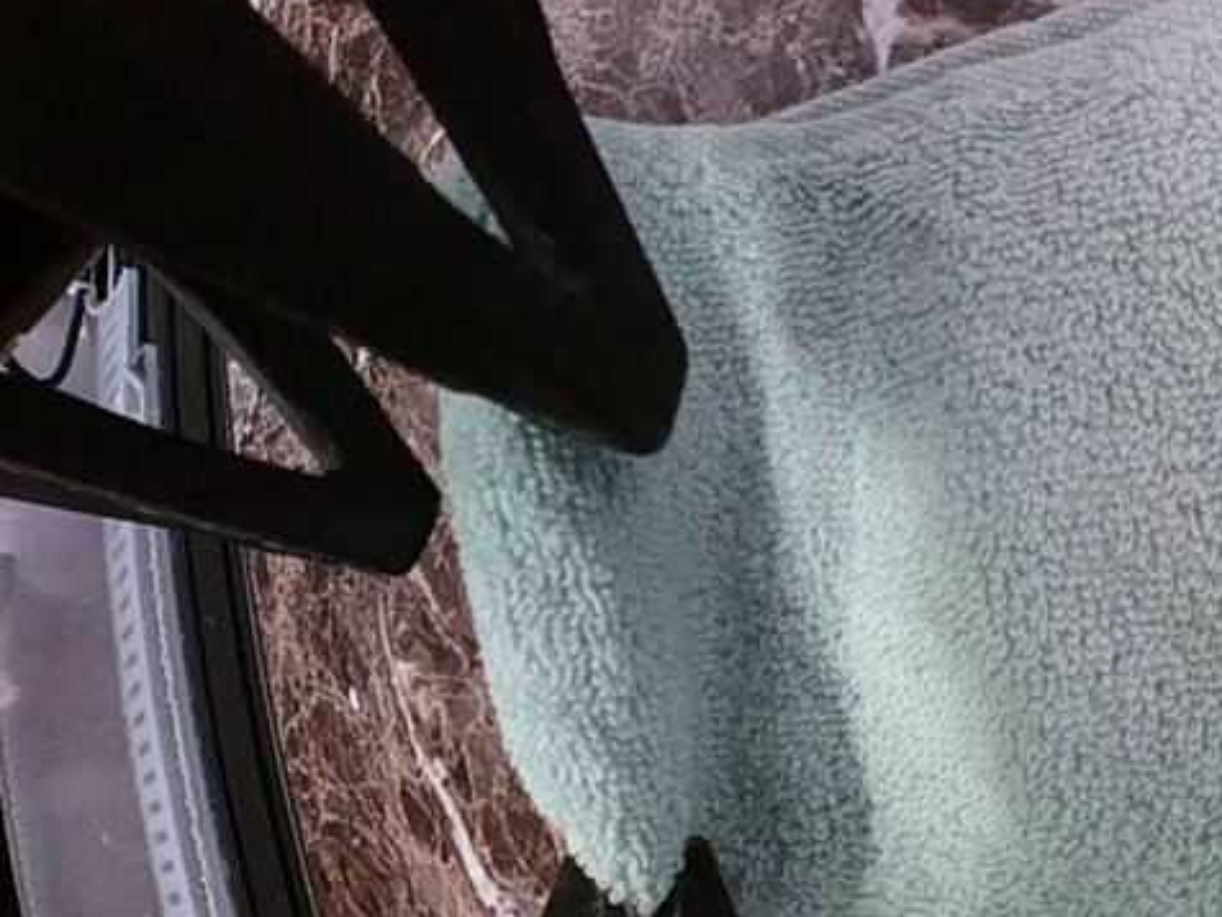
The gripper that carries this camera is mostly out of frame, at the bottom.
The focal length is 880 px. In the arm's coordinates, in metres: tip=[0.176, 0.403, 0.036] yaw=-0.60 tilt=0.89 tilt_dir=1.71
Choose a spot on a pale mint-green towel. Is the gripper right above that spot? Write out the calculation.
Pale mint-green towel: at (1030, 602)
Going straight down, the gripper lands at: (705, 849)
Gap right in the picture ≈ 0.042 m
Gap up in the picture ≈ 0.032 m
Picture right, in the arm's axes = (cos(yaw), sin(yaw)) = (cos(-0.60), sin(-0.60)) = (0.825, -0.565)
Picture up, in the arm's axes = (-sin(yaw), cos(yaw)) = (0.565, 0.825)
Move = gap right × picture right + gap up × picture up = 0.042 × (0.825, -0.565) + 0.032 × (0.565, 0.825) = (0.053, 0.003) m
Goal = tip + move = (0.176, 0.403) + (0.053, 0.003) = (0.229, 0.406) m
Length of the move = √(0.053² + 0.003²) = 0.053 m
Lined up (within 0.02 m)? 0.053 ≥ 0.02, so no
